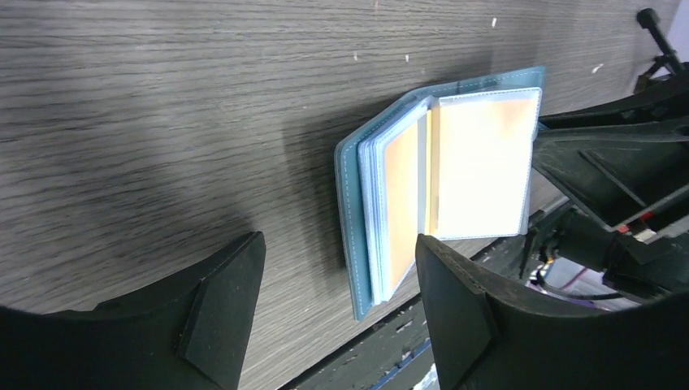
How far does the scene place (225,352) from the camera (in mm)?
102

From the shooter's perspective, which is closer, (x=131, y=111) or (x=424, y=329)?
(x=131, y=111)

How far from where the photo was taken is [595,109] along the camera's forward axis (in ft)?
0.71

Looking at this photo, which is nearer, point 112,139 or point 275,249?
point 112,139

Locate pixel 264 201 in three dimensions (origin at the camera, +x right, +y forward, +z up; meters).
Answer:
(-0.033, 0.147, -0.002)

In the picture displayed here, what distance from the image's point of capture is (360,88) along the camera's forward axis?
0.16 meters

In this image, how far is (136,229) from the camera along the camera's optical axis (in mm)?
117

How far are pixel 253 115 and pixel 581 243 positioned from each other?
17.74 inches

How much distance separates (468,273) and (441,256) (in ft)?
0.06

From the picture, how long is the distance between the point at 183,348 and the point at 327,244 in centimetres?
11.1

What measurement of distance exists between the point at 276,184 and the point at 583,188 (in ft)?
0.62

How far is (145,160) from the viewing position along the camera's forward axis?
11.2 centimetres

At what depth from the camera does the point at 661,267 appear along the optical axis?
36.2 cm

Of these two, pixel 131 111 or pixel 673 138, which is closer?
pixel 131 111

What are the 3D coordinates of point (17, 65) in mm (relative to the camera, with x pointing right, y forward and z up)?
(-80, 85, 32)

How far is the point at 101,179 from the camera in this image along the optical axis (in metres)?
0.10

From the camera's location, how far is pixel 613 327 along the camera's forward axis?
44mm

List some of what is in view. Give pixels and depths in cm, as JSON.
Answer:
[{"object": "holder", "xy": [455, 171], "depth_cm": 20.0}]
